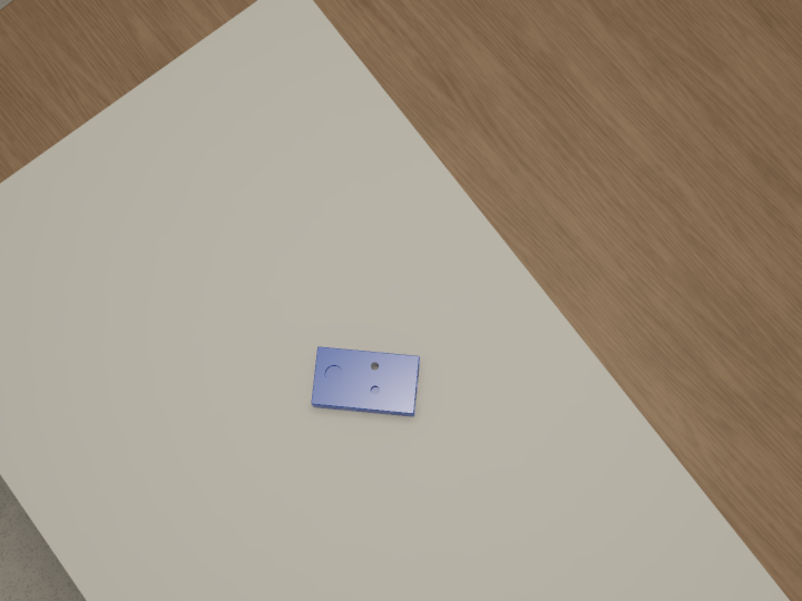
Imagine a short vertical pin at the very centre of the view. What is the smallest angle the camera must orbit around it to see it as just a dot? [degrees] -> 11
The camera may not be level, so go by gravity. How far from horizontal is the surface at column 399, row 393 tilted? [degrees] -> 0
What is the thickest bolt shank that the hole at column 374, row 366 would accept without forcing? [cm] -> 0.6
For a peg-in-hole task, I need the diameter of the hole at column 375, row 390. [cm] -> 0.7
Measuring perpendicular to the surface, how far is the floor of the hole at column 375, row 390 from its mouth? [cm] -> 0.8
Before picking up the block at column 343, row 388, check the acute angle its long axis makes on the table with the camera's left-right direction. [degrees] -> 6
